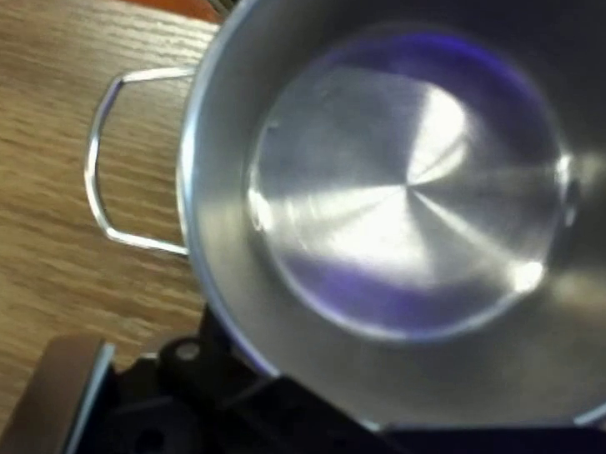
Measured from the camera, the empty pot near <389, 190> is 16 centimeters away.
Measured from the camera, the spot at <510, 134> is 16 centimeters away.
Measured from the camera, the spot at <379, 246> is 16 centimeters away.
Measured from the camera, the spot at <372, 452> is 8 centimeters away.
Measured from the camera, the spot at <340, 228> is 16 centimeters away.
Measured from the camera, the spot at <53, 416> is 10 centimeters away.
